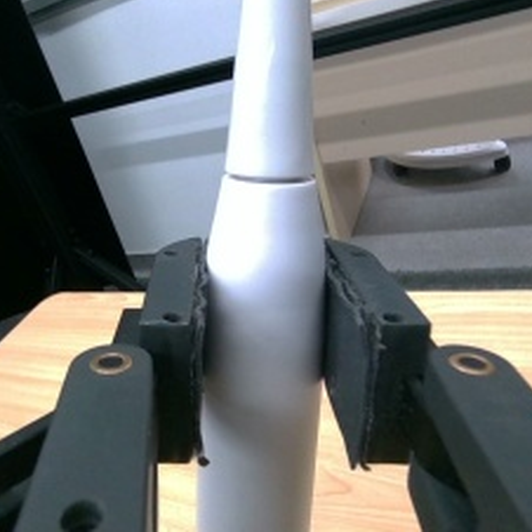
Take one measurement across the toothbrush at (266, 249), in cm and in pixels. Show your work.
Actual size: about 2.1 cm
Edge pixels: (207, 247), (322, 252)
Size in pixels = sqrt((322 - 207)^2 + (252 - 247)^2) = 115 px
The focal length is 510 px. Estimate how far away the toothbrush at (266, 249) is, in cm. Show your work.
Depth = focal length * actual size / size in pixels = 510 * 2.1 / 115 = 9.3 cm
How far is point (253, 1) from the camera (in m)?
0.09
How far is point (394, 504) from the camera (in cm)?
27.4
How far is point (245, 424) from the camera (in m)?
0.10
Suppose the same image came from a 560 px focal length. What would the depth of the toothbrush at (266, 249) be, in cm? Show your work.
Depth = focal length * actual size / size in pixels = 560 * 2.1 / 115 = 10.2 cm
